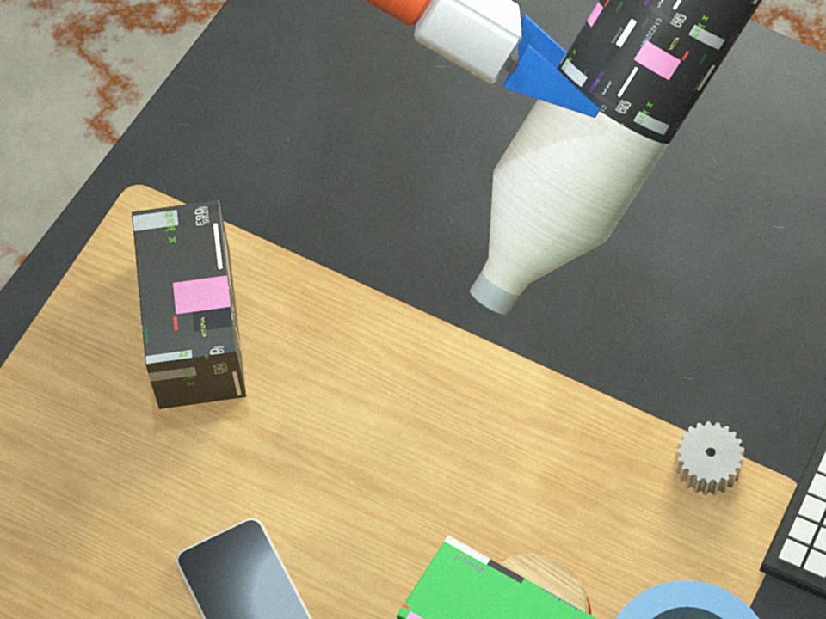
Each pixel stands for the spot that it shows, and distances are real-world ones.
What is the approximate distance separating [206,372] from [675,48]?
45.1 cm

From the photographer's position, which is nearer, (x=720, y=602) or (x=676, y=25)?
(x=676, y=25)

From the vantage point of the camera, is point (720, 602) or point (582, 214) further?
point (720, 602)

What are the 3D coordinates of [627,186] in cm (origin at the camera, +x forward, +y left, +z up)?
(137.6, -13.8, 7.9)

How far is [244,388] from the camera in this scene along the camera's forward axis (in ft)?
5.278

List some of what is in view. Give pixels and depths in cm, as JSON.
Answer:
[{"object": "bottle", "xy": [609, 152], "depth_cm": 135.6}]

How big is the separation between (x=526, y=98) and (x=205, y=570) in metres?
0.478

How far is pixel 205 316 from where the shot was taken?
1569 millimetres

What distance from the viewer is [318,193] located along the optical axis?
170.6cm

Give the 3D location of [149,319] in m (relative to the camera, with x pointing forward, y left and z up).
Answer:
(1.570, 0.194, -0.007)

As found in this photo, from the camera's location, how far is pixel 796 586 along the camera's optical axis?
1.534 m

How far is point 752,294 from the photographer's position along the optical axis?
5.419 ft

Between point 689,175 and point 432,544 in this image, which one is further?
point 689,175

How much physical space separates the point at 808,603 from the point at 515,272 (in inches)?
13.43

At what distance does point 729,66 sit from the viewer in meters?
1.754

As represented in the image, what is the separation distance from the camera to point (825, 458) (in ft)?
5.135

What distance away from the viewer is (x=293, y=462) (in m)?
1.594

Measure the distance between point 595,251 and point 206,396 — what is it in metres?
0.325
